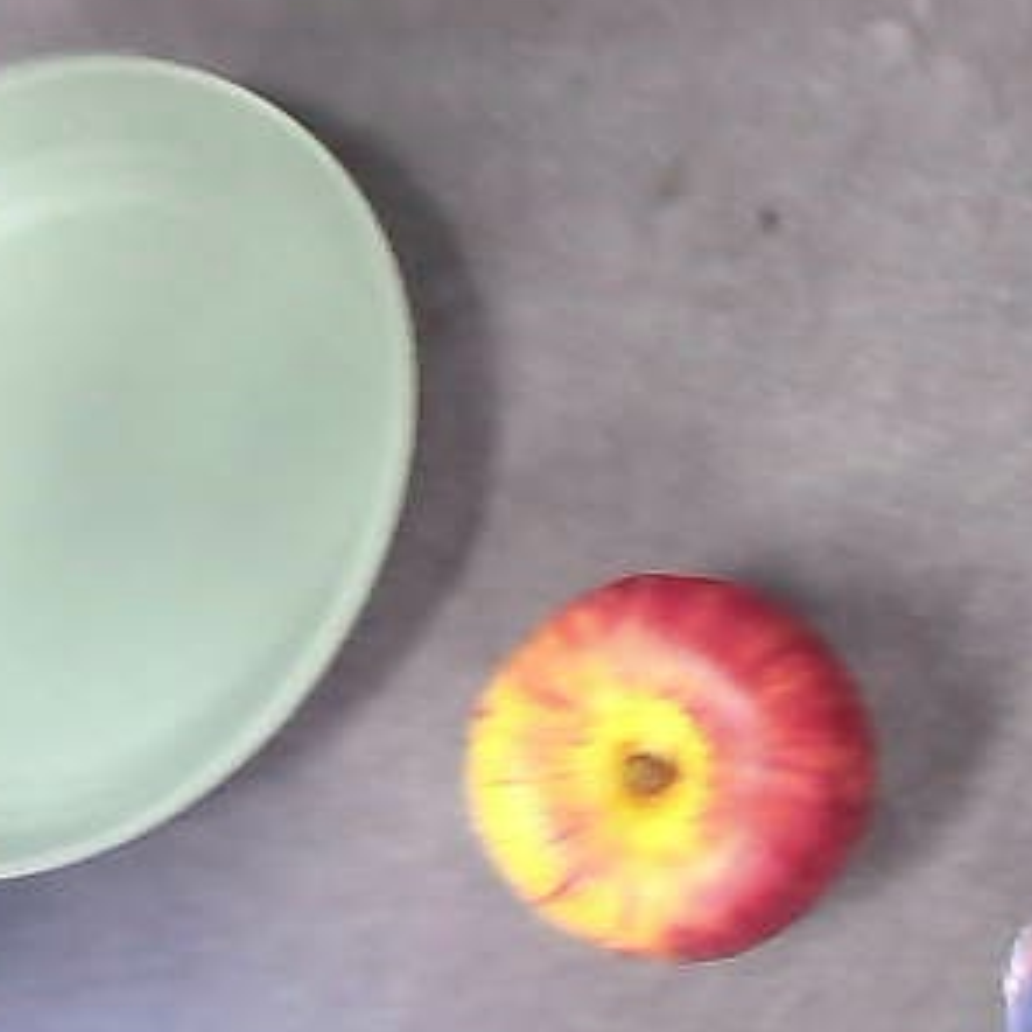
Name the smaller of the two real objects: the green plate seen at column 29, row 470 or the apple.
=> apple
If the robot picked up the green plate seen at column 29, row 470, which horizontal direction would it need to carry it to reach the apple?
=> right
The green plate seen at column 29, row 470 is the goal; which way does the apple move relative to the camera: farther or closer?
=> farther
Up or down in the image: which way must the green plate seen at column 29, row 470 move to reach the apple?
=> down
